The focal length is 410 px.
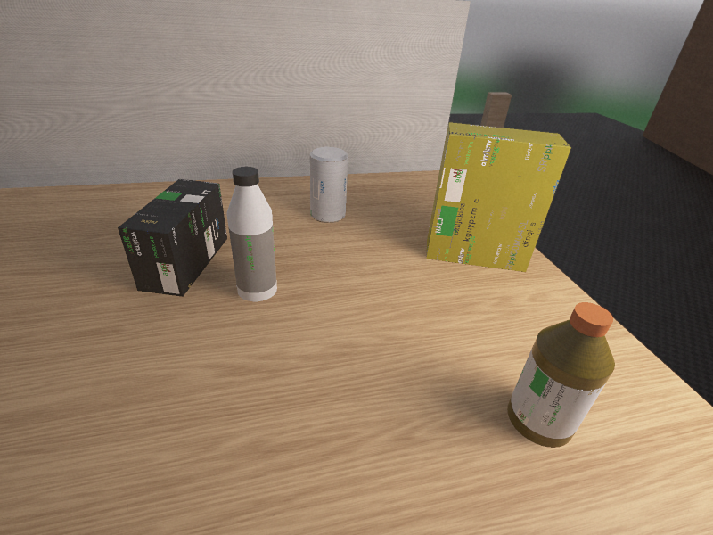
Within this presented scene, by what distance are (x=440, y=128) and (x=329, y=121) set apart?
0.926 feet

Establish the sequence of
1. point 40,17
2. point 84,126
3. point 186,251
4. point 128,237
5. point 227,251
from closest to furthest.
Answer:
point 128,237 → point 186,251 → point 227,251 → point 40,17 → point 84,126

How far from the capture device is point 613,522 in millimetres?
348

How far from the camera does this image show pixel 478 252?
0.646 m

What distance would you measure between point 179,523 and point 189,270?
1.059 ft

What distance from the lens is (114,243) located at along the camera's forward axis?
2.137ft

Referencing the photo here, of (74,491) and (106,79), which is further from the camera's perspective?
(106,79)

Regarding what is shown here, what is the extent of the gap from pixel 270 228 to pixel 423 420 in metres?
0.287

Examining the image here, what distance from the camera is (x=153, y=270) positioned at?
53.4 centimetres

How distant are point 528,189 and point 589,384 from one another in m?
0.314

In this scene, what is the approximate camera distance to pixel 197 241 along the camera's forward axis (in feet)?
1.891

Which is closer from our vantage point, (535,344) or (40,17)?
(535,344)

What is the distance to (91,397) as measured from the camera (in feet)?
1.373

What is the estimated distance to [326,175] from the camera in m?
0.690

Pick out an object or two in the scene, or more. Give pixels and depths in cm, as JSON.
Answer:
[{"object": "bottle", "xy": [251, 237], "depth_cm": 49.8}, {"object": "box", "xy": [494, 194], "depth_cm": 58.9}]

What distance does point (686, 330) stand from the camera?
200.3 cm

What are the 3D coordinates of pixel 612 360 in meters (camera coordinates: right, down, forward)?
(0.224, 0.081, 0.356)

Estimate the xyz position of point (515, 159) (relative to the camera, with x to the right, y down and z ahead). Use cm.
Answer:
(21.7, -14.8, 55.6)
